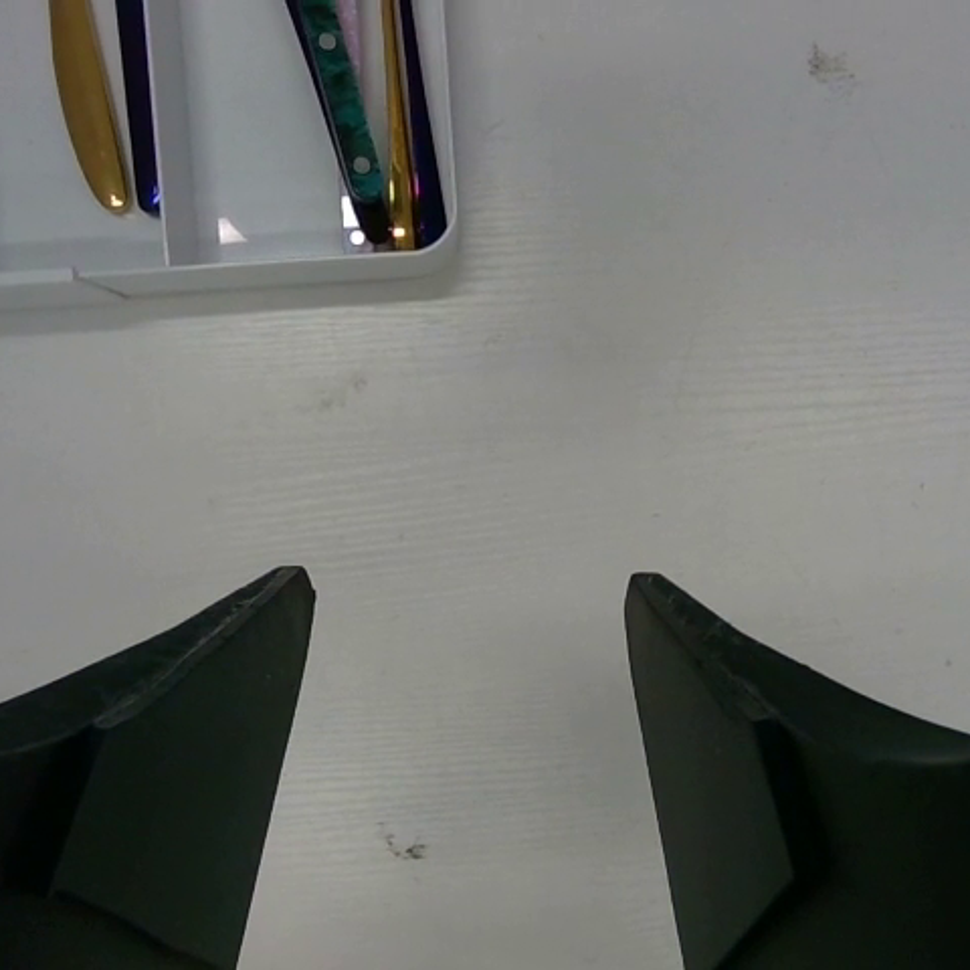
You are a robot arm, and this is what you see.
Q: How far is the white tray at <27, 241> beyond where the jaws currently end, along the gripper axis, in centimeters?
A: 18.6 cm
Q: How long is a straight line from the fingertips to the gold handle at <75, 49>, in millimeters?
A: 280 mm
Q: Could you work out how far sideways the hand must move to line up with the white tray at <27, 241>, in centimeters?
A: left by 17.7 cm
